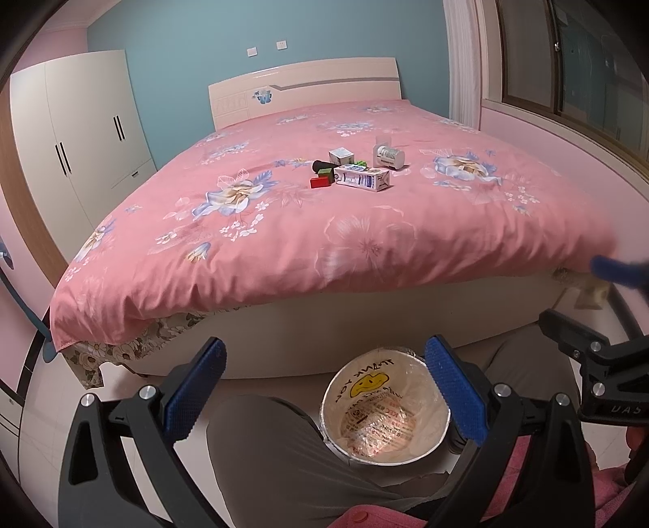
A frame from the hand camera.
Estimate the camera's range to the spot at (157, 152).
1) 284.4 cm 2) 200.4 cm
2) 200.4 cm
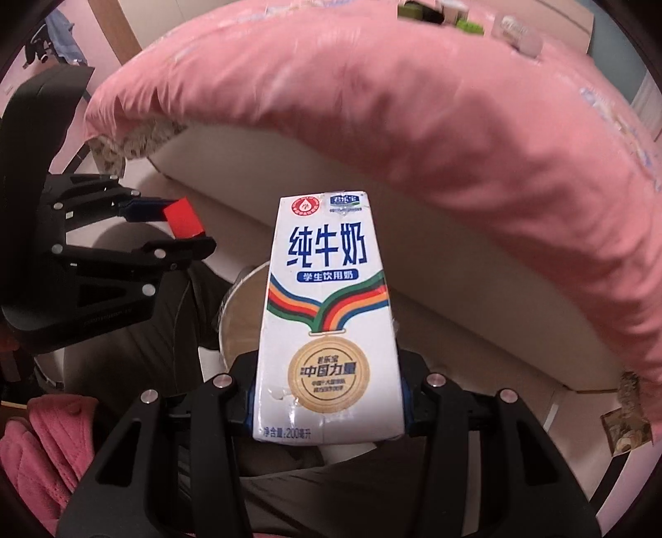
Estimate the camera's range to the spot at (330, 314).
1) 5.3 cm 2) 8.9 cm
2) 8.9 cm
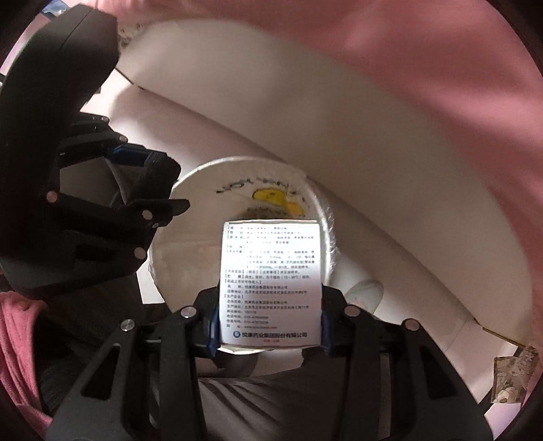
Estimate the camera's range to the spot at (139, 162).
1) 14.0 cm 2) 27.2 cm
1) 14.0 cm
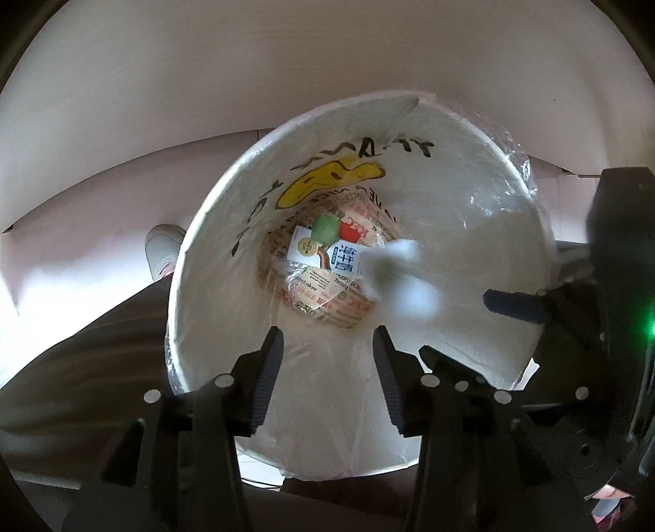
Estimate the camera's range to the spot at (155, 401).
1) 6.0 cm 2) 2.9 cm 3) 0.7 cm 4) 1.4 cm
1) 6.0 cm
